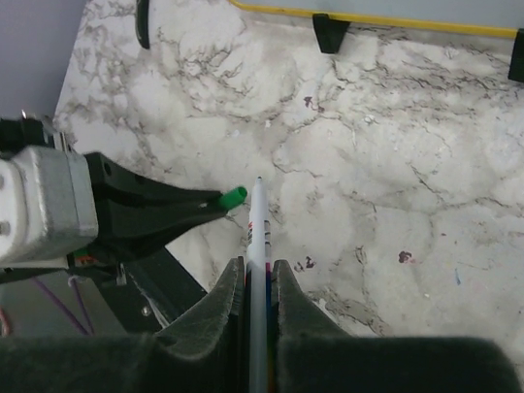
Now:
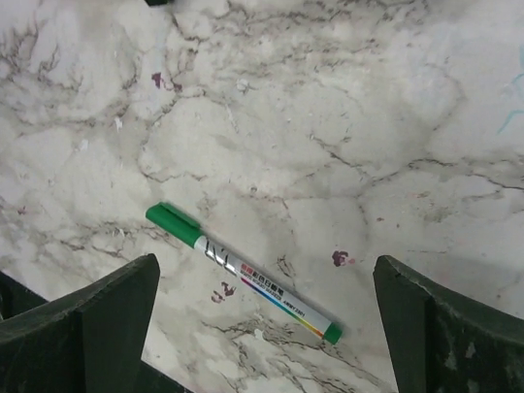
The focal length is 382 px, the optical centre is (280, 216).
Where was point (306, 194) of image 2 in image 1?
[392, 204]
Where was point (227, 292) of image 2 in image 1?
[308, 265]
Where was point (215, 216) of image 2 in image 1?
[319, 206]
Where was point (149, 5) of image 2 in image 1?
[321, 51]
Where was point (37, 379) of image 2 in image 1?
on the gripper
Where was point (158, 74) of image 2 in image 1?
[310, 97]
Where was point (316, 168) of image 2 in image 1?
[406, 187]
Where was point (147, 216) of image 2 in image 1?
[265, 195]
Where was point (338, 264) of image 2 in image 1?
[401, 261]
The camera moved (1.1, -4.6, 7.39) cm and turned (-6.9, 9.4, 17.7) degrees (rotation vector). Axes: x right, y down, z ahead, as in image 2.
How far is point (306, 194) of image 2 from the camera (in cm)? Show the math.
In image 1: (392, 204)
Lens distortion: small
Corrected for the turn = (392, 204) rotated by (6.9, -9.4, -17.7) degrees = (313, 136)
Disparity in y = 136 - 194 = -58 px
Pixels from centre = 136 - 216 = -80 px
Depth = (focal length · move down - pixels from centre · move ahead) / disparity = (382 · (-4.6) - (-80) · 7.39) / (-58) = (-1757.2 - (-591.2)) / (-58) = -1166 / (-58) = 20.1 cm
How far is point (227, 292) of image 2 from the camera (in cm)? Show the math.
In image 1: (308, 265)
Lens distortion: small
Corrected for the turn = (308, 265) rotated by (6.9, -9.4, -17.7) degrees = (253, 218)
Disparity in y = 218 - 292 = -74 px
Pixels from centre = 218 - 216 = 2 px
Depth = (focal length · move down - pixels from centre · move ahead) / disparity = (382 · (-4.6) - 2 · 7.39) / (-74) = (-1757.2 - 14.78) / (-74) = -1771.98 / (-74) = 23.9 cm
